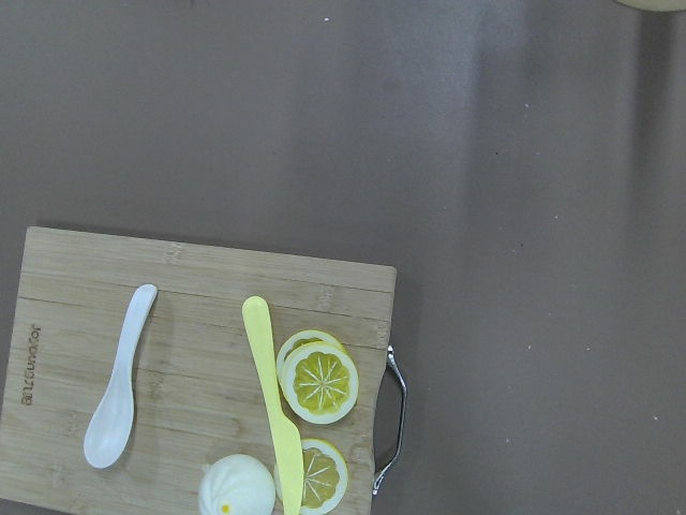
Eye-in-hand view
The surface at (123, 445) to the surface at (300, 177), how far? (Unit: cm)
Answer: about 26.1 centimeters
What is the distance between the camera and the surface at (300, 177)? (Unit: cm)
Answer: about 41.9 centimeters
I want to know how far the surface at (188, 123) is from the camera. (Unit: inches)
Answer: about 17.2 inches
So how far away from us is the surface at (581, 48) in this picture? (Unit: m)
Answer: about 0.390 meters
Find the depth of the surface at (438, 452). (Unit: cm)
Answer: about 39.0 centimeters
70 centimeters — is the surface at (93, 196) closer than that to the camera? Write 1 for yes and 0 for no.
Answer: 1
